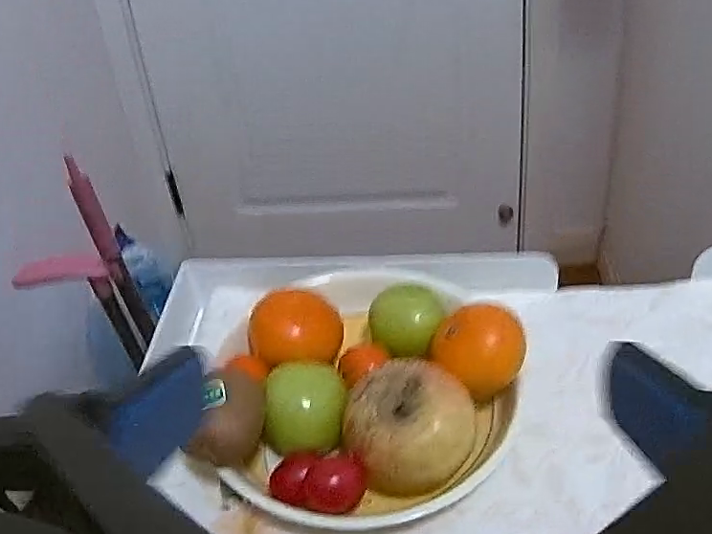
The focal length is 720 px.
required jaw opening for the red tomato at (338, 478) = 1.3 inches.
the bowl vs the red tomato at (338, 478) nearer camera = The red tomato.
